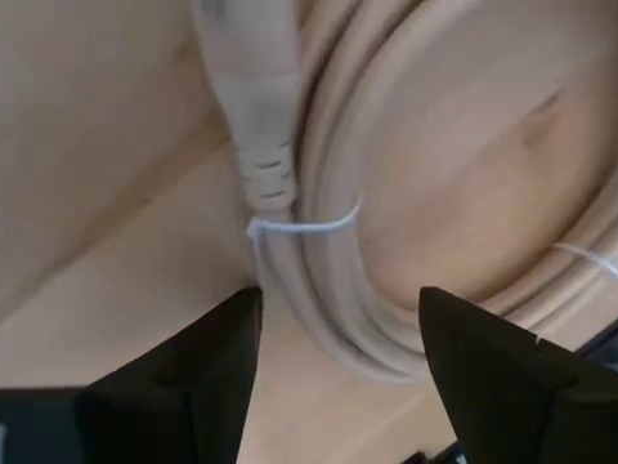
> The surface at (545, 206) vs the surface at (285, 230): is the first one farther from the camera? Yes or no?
yes
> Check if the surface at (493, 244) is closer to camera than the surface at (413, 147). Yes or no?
no
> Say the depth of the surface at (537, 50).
It's 105 mm away.
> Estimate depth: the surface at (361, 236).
Close to 111 mm.
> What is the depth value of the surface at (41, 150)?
78 mm, roughly.
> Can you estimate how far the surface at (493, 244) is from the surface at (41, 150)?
Looks like 123 mm.
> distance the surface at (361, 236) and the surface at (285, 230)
roughly 26 mm
